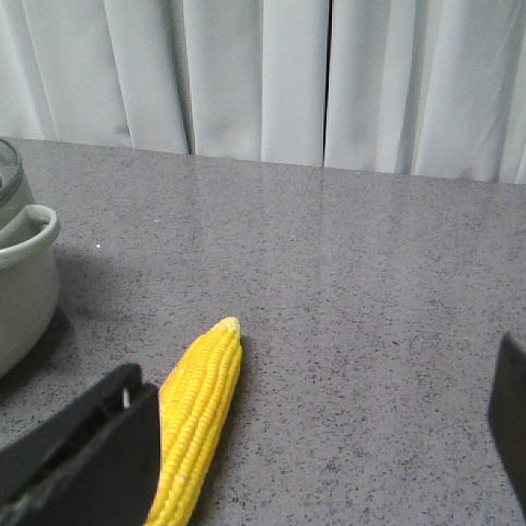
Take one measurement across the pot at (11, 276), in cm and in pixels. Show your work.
Physical size ≈ 16.9 cm
Edges: (12, 146), (12, 366)
Size in the image = 366 - 146 = 220 px
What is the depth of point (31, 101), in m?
0.802
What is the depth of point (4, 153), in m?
0.420
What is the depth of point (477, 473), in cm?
35.4
